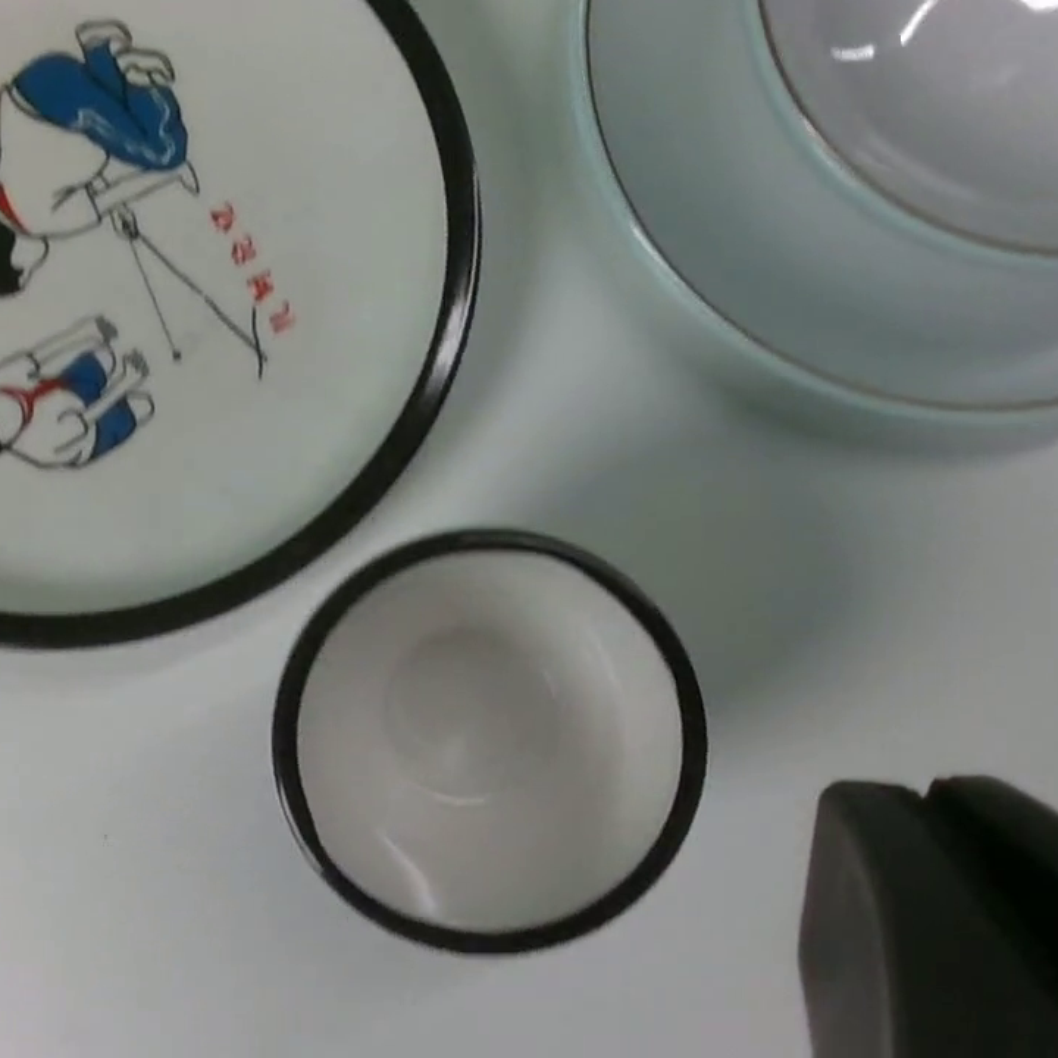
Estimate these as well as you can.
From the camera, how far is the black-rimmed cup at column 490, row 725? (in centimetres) The black-rimmed cup at column 490, row 725 has a depth from the camera of 30.1 cm.
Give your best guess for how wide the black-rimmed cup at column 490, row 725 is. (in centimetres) In reality, the black-rimmed cup at column 490, row 725 is 7.5 cm wide.
